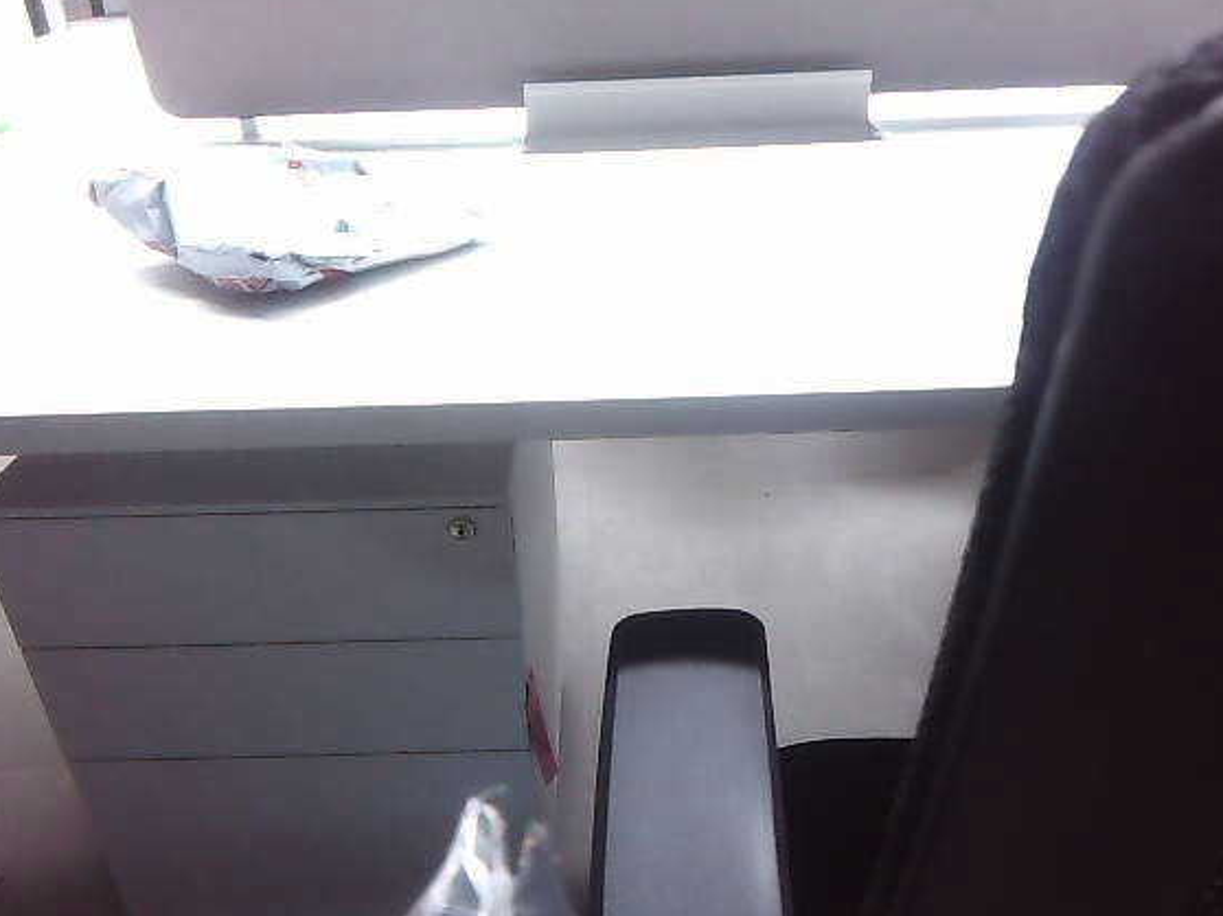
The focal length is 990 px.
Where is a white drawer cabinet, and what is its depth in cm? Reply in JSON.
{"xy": [266, 687], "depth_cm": 82.5}
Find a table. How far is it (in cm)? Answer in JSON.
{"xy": [606, 312], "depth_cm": 63.7}
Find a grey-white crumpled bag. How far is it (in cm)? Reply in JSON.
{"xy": [288, 226], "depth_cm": 69.7}
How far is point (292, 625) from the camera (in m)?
0.791
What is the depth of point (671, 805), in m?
0.446
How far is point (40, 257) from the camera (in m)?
0.779
